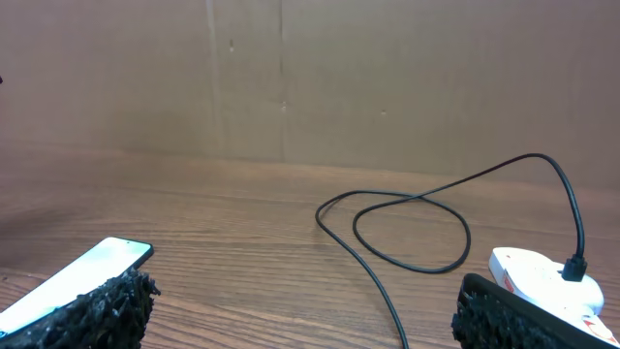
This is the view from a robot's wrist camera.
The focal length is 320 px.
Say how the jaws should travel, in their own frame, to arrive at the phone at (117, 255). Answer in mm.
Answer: left by 231 mm, then down by 175 mm, then forward by 228 mm
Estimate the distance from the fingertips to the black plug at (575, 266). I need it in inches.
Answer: 11.4 in
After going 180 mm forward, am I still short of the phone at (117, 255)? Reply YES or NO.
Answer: YES
